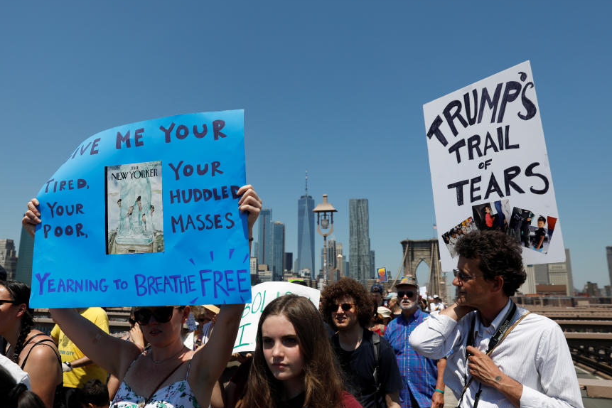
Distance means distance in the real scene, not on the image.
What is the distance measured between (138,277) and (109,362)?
24.1 inches

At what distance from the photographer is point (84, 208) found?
2267 millimetres

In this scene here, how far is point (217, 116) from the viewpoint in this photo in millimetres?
2166

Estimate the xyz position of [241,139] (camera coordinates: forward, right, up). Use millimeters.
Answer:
(2114, -347, 344)

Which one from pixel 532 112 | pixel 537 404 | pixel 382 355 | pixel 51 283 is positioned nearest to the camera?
pixel 537 404

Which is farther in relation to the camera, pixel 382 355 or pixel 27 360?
pixel 382 355

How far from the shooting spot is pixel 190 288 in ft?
6.62

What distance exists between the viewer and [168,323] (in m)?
2.18

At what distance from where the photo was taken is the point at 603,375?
30.5 feet

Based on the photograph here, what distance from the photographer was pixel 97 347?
229 cm

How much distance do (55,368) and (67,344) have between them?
2.23 m

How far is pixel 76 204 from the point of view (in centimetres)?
229

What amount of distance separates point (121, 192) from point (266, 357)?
1216mm

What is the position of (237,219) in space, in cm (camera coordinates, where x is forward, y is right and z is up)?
(205, -36, -8)

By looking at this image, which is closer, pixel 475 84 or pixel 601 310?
pixel 475 84

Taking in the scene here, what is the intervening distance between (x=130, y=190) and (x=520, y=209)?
2400 mm

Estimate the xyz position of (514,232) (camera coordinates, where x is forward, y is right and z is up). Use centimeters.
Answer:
(259, 133, -18)

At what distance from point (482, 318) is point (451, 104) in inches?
65.8

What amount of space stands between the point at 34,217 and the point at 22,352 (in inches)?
34.9

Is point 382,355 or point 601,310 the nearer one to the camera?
point 382,355

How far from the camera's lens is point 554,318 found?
12653mm

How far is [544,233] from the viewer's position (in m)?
2.46

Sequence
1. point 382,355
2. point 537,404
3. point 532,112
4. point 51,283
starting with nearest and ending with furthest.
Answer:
point 537,404 < point 51,283 < point 532,112 < point 382,355
